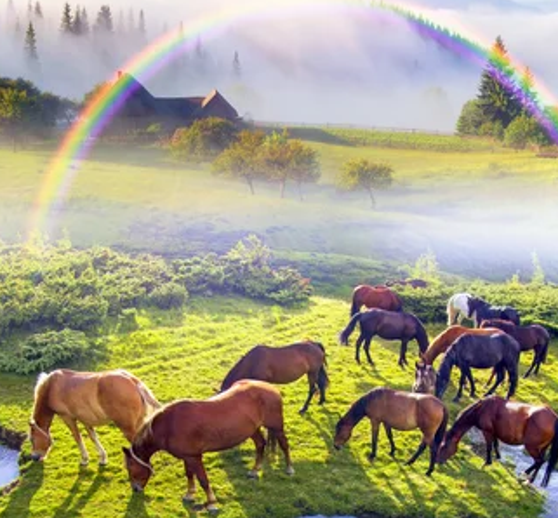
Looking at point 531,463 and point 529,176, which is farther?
point 529,176

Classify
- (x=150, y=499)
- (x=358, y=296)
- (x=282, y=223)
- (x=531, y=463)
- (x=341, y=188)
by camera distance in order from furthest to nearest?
(x=341, y=188) > (x=282, y=223) > (x=358, y=296) > (x=531, y=463) > (x=150, y=499)

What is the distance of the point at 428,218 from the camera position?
206 ft

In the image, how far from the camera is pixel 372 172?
67991 mm

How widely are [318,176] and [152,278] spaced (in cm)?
4599

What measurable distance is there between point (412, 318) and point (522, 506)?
782 cm

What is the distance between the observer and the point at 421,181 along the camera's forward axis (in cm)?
7596

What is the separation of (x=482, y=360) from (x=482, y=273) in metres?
25.9

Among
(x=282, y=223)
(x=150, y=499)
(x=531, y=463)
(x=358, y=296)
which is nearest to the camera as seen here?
(x=150, y=499)

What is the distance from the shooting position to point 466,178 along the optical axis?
7511cm

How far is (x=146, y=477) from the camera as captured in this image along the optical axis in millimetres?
12513

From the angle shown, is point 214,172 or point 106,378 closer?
point 106,378

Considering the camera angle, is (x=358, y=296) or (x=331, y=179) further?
(x=331, y=179)

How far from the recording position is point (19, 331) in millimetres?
22318

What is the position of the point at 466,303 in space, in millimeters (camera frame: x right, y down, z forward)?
(6580, 1550, 21912)

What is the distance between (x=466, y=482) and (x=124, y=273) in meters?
18.9

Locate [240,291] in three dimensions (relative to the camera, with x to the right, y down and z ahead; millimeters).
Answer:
(-1624, 1425, 28397)

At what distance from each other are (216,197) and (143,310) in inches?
1496

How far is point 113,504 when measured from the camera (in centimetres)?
1244

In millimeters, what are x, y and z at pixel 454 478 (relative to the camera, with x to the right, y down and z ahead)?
(3833, 4787, 13597)

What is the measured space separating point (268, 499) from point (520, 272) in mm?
33384

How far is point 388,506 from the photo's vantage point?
12.6 meters

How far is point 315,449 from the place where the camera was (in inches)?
583
